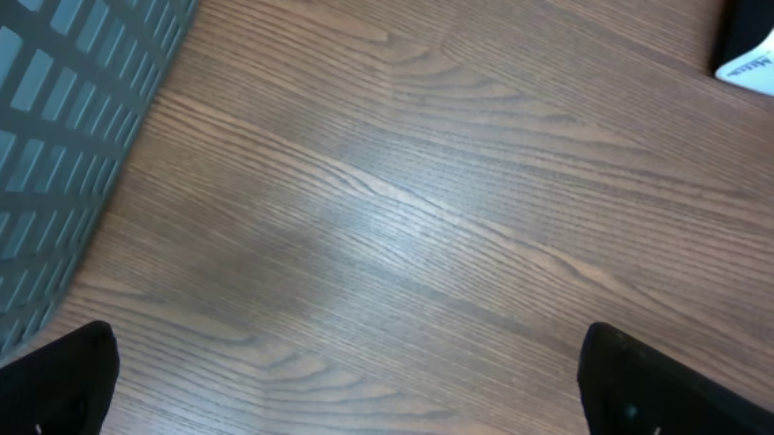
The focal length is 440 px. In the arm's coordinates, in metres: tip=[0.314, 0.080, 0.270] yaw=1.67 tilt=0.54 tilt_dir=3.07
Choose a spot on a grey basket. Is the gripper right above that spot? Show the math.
Grey basket: pixel (48, 25)
Where the gripper would land: (306, 256)
Gap right in the picture ≈ -0.111 m
Gap up in the picture ≈ 0.107 m
Picture right, in the arm's axes = (cos(yaw), sin(yaw)) = (cos(1.67), sin(1.67)) = (-0.099, 0.995)
Picture up, in the arm's axes = (-sin(yaw), cos(yaw)) = (-0.995, -0.099)
Move = gap right × picture right + gap up × picture up = -0.111 × (-0.099, 0.995) + 0.107 × (-0.995, -0.099) = (-0.095, -0.121) m
New position = tip + move = (0.314, 0.080) + (-0.095, -0.121) = (0.219, -0.041) m
Length of the move = √((-0.095)² + (-0.121)²) = 0.154 m
Lined up (within 0.02 m)? 0.154 ≥ 0.02, so no
